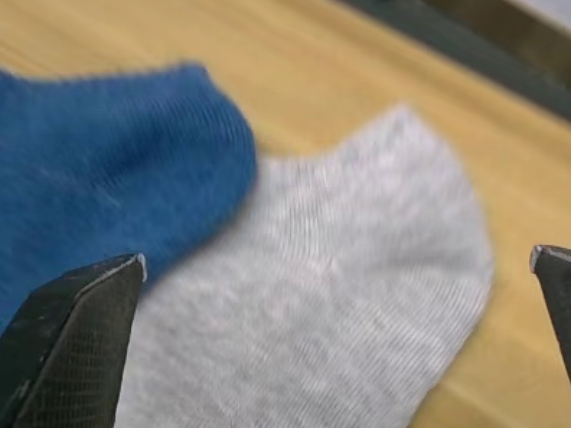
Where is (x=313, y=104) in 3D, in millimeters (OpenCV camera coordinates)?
(10, -40, 204)

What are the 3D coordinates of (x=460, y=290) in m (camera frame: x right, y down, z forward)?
(0.054, 0.024, 0.174)

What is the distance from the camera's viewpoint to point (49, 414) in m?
0.07

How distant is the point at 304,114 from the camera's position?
0.20 metres

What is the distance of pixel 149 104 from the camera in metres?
0.18

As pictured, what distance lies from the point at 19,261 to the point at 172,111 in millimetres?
64

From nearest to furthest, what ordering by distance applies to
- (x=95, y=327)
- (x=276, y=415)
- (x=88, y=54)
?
(x=95, y=327) → (x=276, y=415) → (x=88, y=54)

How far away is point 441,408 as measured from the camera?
0.522 feet

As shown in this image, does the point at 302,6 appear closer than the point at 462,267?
No

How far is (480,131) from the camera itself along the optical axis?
0.696 ft

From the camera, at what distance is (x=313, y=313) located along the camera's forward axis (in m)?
0.16

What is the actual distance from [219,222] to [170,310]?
0.03 meters

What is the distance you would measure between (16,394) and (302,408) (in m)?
0.10

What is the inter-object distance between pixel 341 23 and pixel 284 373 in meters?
0.14

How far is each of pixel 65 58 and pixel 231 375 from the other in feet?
0.42

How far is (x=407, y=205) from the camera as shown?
0.606 ft

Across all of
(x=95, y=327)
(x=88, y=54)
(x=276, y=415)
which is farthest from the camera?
(x=88, y=54)

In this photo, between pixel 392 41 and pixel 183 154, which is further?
pixel 392 41

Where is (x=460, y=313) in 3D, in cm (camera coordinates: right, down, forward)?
(5.3, 3.0, 17.1)

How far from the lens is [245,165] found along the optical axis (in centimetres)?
18.1

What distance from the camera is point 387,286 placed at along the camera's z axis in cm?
16.9

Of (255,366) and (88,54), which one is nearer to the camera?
(255,366)
